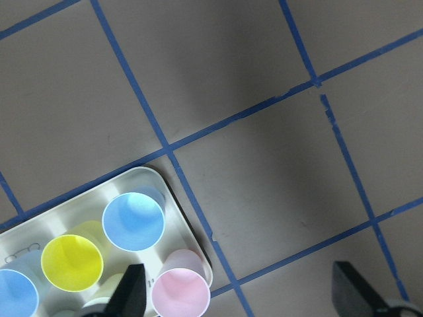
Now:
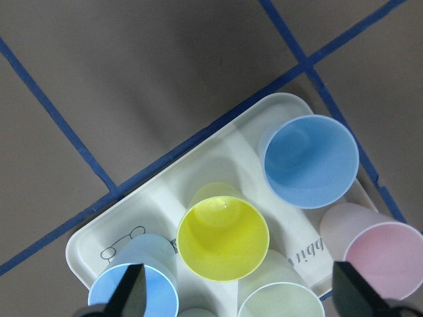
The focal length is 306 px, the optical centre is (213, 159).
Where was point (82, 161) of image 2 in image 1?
[2, 191]
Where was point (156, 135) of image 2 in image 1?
[57, 181]
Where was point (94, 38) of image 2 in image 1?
[22, 110]
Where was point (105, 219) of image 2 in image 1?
[11, 234]
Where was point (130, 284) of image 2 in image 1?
on the gripper
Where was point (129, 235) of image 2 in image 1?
[27, 248]
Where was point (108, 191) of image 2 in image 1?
[17, 214]
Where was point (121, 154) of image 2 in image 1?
[29, 190]
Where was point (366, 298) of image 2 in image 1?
on the gripper
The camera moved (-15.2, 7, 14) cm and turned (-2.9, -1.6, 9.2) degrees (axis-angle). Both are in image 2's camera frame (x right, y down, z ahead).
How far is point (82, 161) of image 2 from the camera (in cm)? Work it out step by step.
In image 1: (2, 191)
Lens distortion: small
With the camera's turn undone = (2, 191) rotated by (2.9, 1.6, -9.2) degrees = (22, 207)
Parallax in x = 22 - 82 = -60 px
Pixels from centre = 22 - 213 = -191 px
Depth = (focal length * move right - pixels from centre * move ahead) / parallax = (306 * (-15.2) - (-191) * 14) / (-60) = (-4651.2 - (-2674)) / (-60) = -1977.2 / (-60) = 33.0 cm
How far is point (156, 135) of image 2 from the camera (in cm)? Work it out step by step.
In image 1: (57, 181)
Lens distortion: small
With the camera's turn undone = (57, 181) rotated by (2.9, 1.6, -9.2) degrees = (72, 189)
Parallax in x = 72 - 156 = -84 px
Pixels from centre = 72 - 213 = -141 px
Depth = (focal length * move right - pixels from centre * move ahead) / parallax = (306 * (-15.2) - (-141) * 14) / (-84) = (-4651.2 - (-1974)) / (-84) = -2677.2 / (-84) = 31.9 cm
